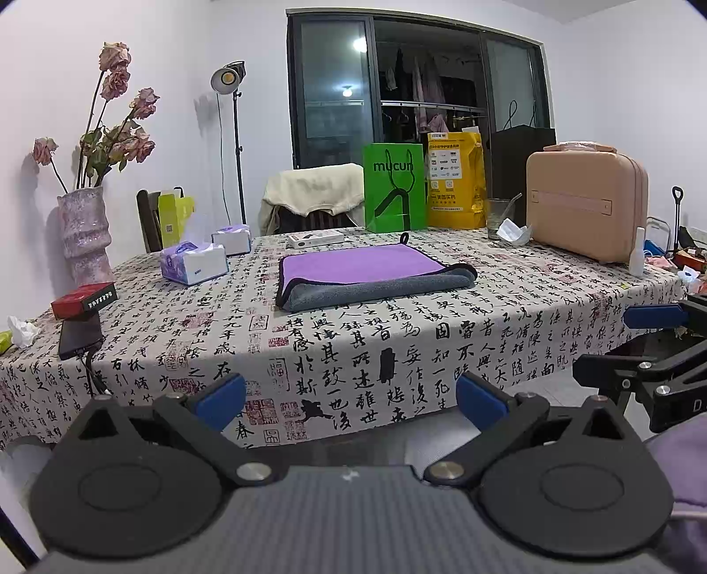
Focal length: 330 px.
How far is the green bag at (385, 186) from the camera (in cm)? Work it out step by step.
True size ≈ 18.2 cm
Edge pixels: (364, 188), (424, 185)
Size in the image = sqrt((424 - 364)^2 + (188 - 185)^2) = 60 px
Depth = focal length * true size / size in the image = 330 * 18.2 / 60 = 100.1 cm
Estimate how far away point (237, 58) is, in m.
1.756
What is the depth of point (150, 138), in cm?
108.3
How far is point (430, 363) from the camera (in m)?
0.371
